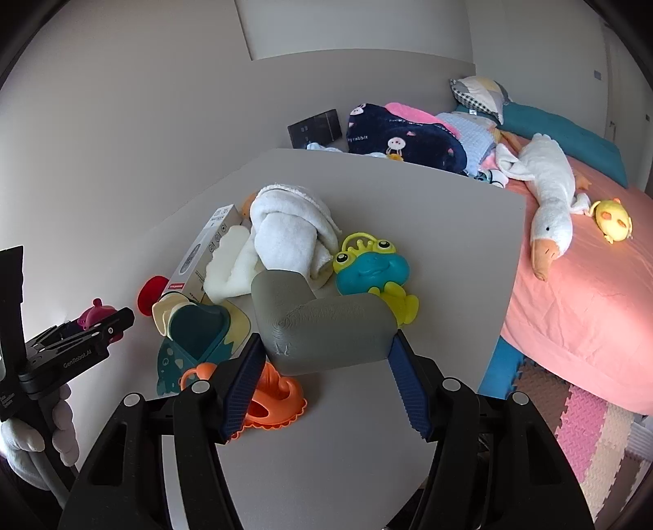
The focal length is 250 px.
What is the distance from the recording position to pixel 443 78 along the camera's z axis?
1.006 metres

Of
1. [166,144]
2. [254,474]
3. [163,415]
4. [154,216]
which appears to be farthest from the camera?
[154,216]

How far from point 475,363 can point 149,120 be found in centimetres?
51.5

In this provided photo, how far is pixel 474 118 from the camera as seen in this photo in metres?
1.047

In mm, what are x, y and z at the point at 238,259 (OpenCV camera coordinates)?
(-71, -12, 195)

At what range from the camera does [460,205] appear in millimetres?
245

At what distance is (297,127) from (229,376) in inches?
22.48

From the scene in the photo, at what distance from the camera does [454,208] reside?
9.52 inches

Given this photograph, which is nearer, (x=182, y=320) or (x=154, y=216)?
(x=182, y=320)

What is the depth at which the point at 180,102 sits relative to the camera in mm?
299

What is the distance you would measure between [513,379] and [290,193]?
99.3 centimetres

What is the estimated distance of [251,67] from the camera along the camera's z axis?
35.6cm

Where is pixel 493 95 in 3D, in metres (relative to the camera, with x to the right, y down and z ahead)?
(1.084, -1.164, 1.037)

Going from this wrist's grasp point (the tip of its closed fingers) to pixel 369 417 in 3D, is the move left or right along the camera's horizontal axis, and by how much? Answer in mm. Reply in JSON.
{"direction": "right", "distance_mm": 24}

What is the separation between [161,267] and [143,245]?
4.56 inches

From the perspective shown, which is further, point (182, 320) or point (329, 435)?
point (182, 320)

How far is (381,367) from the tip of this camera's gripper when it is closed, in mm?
46

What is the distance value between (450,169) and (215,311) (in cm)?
49.9

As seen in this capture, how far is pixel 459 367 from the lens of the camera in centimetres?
13.7

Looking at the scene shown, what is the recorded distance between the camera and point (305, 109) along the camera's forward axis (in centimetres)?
50.5

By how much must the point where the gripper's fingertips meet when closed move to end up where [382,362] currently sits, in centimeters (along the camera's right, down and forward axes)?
(3.5, 2.0, 2.2)

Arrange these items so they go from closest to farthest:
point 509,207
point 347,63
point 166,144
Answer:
point 509,207 → point 166,144 → point 347,63

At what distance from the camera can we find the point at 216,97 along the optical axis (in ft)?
1.127

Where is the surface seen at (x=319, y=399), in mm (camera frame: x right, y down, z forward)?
(-4, 78, 143)

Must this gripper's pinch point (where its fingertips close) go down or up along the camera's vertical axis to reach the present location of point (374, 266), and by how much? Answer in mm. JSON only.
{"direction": "up", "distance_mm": 42}

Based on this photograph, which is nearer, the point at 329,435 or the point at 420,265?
the point at 329,435

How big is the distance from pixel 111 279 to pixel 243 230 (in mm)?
277
